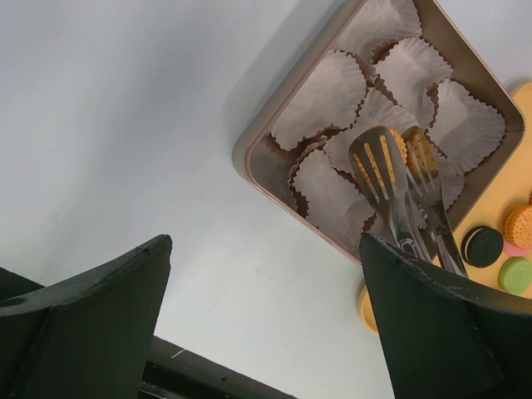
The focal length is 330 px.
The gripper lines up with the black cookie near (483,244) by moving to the right.
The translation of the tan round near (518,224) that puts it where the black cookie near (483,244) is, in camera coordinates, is 0.037 m to the left, 0.022 m down and 0.001 m forward.
